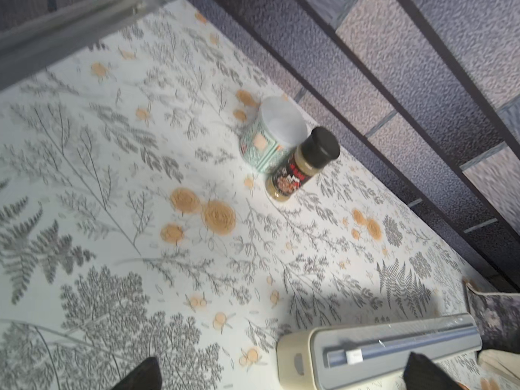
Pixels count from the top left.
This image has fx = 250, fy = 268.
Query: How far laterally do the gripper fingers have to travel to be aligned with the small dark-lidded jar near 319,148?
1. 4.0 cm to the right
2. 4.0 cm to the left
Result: 1
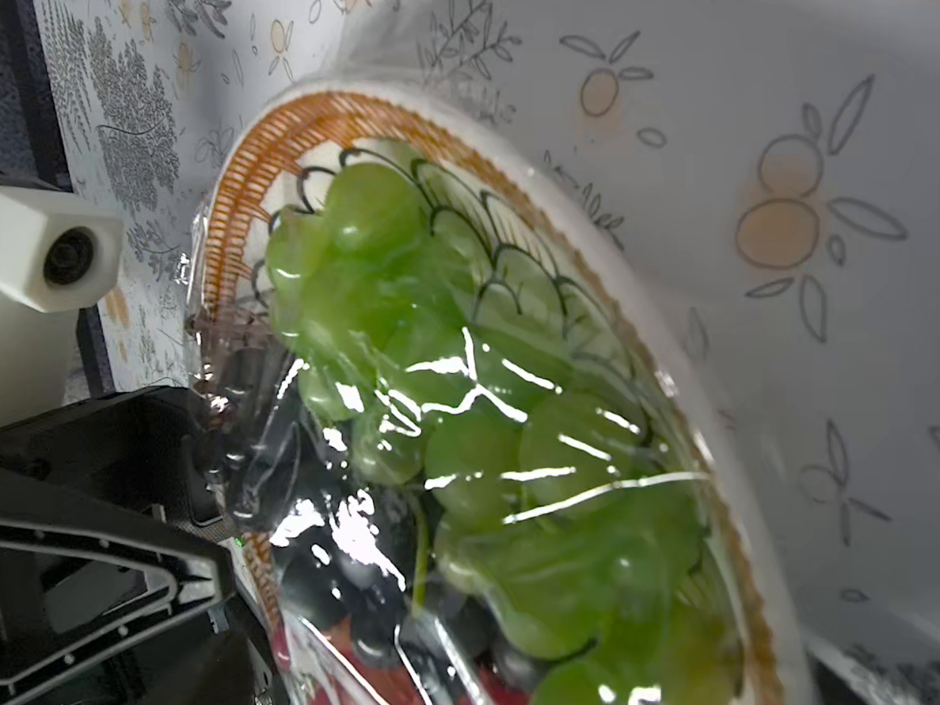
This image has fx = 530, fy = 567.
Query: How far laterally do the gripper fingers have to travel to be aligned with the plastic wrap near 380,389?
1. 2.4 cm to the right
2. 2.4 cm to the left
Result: 2
